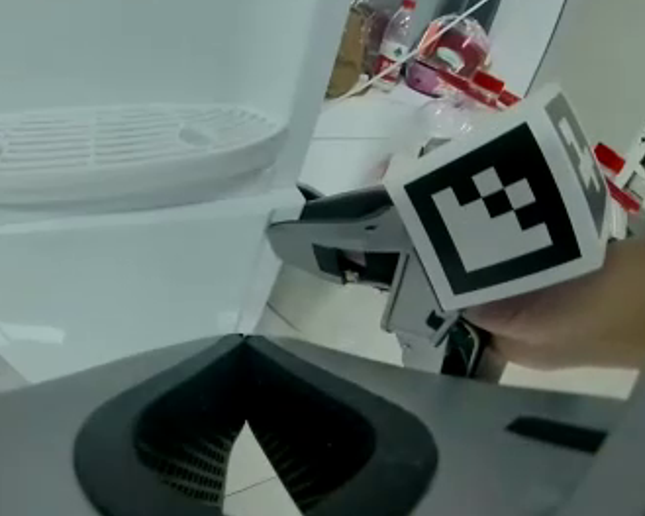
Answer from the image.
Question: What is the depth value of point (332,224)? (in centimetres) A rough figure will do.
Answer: 18 centimetres.

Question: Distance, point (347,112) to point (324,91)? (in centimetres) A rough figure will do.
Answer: 46 centimetres.

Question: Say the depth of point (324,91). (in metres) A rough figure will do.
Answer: 0.18 metres.

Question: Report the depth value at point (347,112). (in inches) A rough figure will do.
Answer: 23 inches.

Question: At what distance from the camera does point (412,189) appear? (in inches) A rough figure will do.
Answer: 5 inches.

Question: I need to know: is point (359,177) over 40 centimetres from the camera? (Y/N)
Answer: Y.

